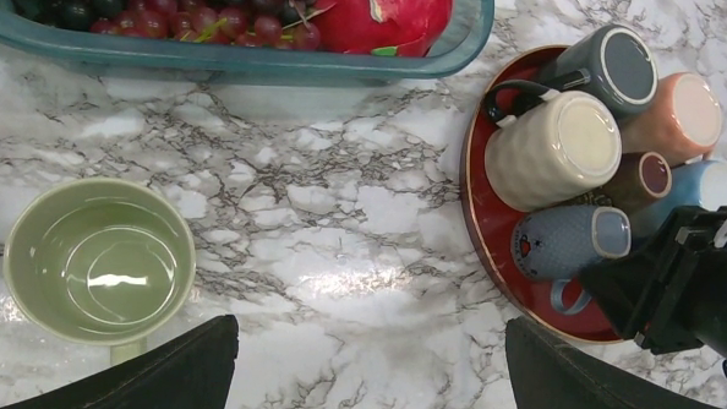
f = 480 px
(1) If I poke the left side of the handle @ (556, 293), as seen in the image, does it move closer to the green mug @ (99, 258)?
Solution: no
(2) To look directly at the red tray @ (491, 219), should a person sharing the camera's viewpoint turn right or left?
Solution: right
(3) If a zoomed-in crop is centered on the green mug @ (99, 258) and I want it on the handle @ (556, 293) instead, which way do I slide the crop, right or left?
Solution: right
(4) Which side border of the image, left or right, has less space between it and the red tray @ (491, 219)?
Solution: right
